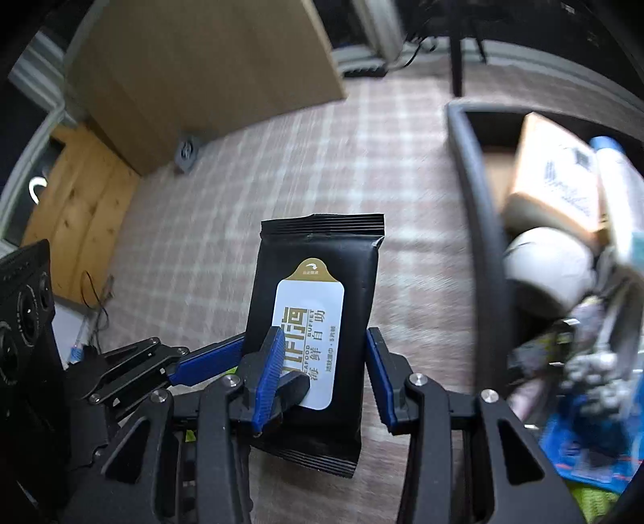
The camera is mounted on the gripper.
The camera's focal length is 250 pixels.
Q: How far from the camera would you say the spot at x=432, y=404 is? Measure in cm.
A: 6.1 centimetres.
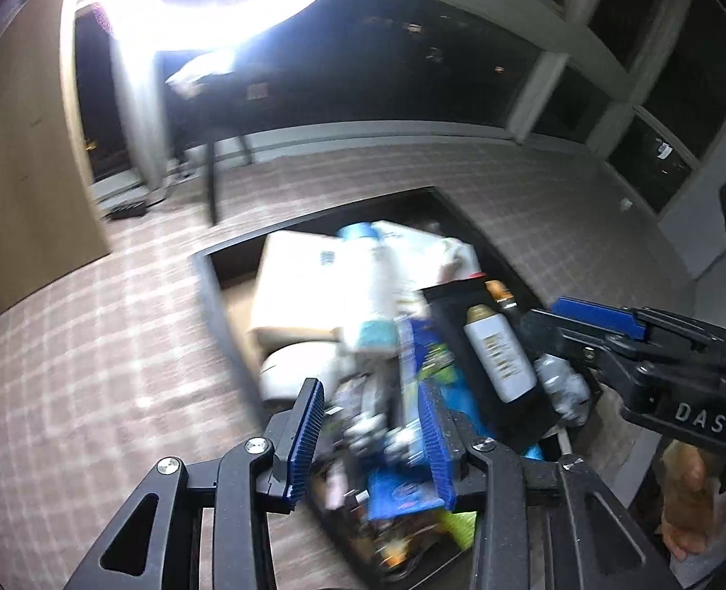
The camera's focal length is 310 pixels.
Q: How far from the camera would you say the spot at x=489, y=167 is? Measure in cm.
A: 57.4 centimetres.
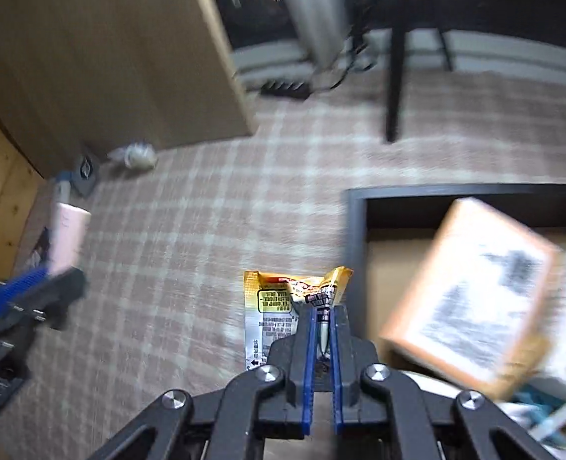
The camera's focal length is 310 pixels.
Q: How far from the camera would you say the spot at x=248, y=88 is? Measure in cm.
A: 37.9 centimetres.
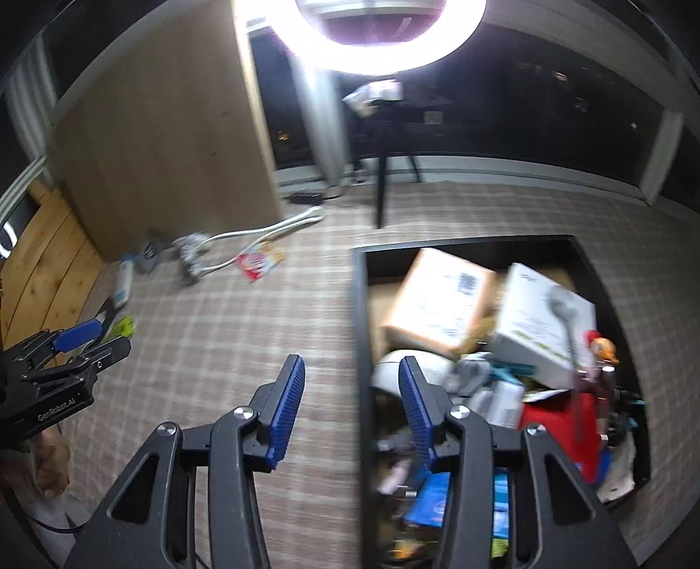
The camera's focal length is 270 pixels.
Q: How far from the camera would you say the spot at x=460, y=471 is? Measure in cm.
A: 5.2 centimetres.
